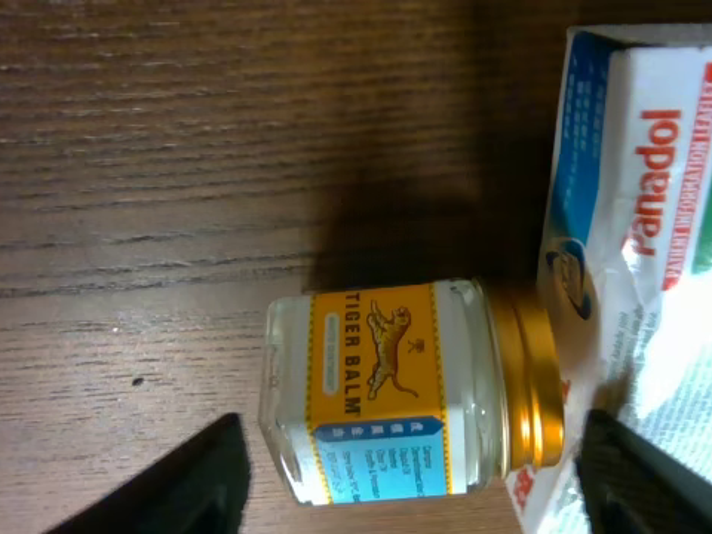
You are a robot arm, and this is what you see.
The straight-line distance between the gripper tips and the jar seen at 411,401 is 1.9 cm.
